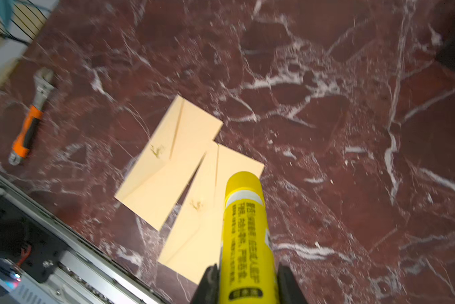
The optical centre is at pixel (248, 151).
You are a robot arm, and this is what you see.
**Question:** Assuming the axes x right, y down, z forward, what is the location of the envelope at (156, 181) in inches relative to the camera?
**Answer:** (-6.7, 2.3, 16.9)

